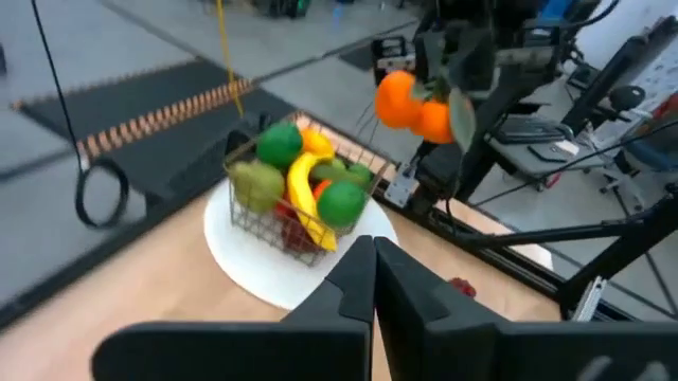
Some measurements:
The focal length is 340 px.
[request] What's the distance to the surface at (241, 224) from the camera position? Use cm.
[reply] roughly 59.5 cm
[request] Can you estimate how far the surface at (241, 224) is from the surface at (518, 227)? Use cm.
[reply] roughly 254.4 cm
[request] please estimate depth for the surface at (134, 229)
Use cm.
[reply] roughly 50.3 cm
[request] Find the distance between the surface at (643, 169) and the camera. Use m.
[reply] roughly 3.898 m
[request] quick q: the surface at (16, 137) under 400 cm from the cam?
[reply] yes
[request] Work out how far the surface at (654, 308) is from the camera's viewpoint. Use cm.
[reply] roughly 245.4 cm
